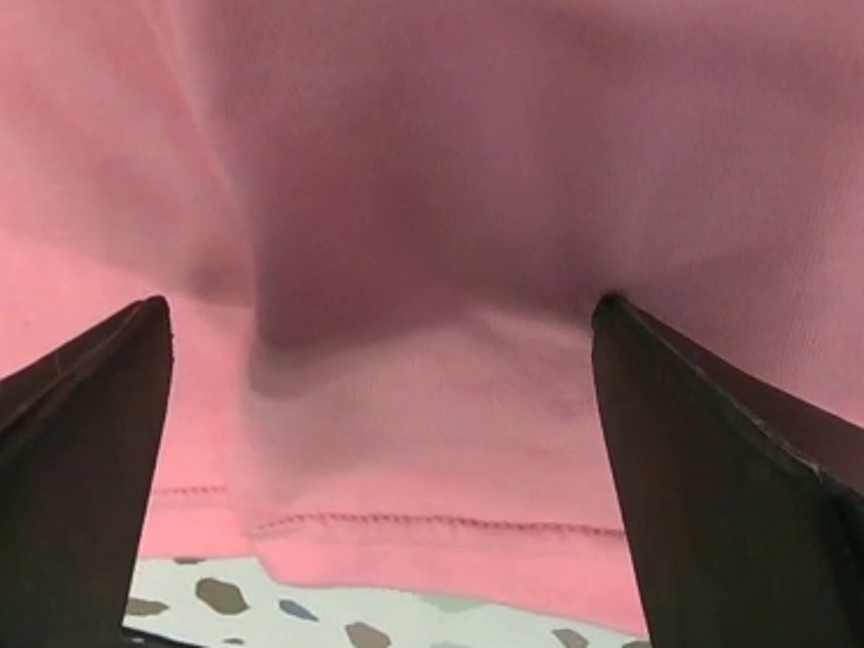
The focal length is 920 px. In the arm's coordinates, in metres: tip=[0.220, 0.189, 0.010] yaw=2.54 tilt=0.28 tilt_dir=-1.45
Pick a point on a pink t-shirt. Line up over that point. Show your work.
Pink t-shirt: pixel (383, 1)
Where the gripper would land: (382, 315)
Offset right in the picture ≈ 0.001 m
Offset up in the picture ≈ 0.055 m
Picture right, in the arm's axes = (cos(yaw), sin(yaw)) = (cos(2.54), sin(2.54)) = (-0.824, 0.566)
Picture up, in the arm's axes = (-sin(yaw), cos(yaw)) = (-0.566, -0.824)
Move = offset right × picture right + offset up × picture up = 0.001 × (-0.824, 0.566) + 0.055 × (-0.566, -0.824) = (-0.032, -0.045) m
Goal = tip + move = (0.220, 0.189) + (-0.032, -0.045) = (0.188, 0.144) m
Length of the move = √((-0.032)² + (-0.045)²) = 0.055 m
Lined up before moving (within 0.02 m)? 0.055 ≥ 0.02, so no
